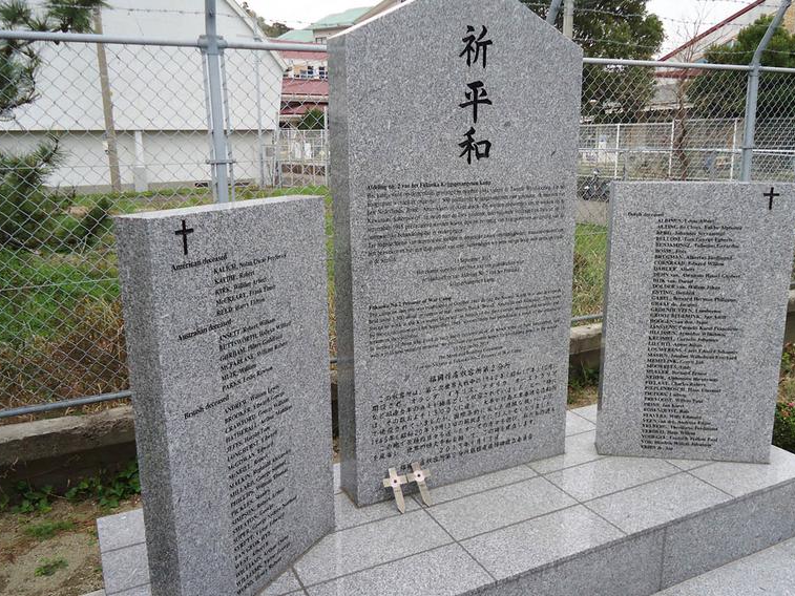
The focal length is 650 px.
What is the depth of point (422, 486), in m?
3.27
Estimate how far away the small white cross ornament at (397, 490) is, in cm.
320.7
